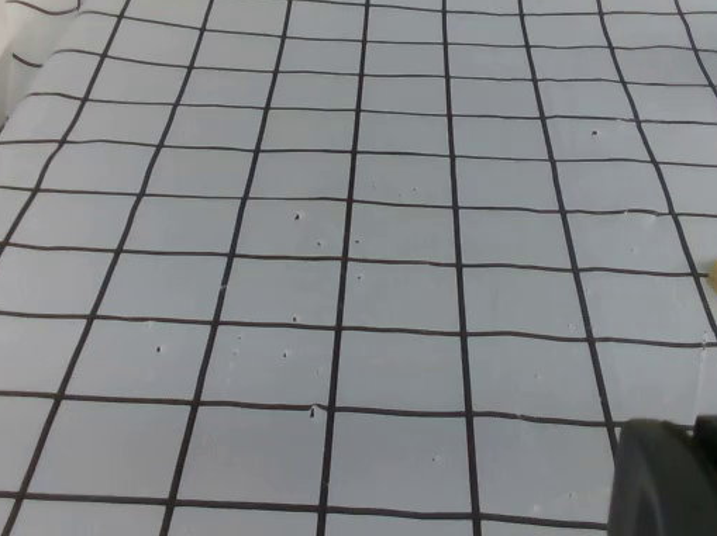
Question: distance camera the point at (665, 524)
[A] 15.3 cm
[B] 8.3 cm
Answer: B

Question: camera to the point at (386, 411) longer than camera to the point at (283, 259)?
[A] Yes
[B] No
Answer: B

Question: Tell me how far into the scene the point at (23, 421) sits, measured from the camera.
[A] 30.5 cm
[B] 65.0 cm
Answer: A

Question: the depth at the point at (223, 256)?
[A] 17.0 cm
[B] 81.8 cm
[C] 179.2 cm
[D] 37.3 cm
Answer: D

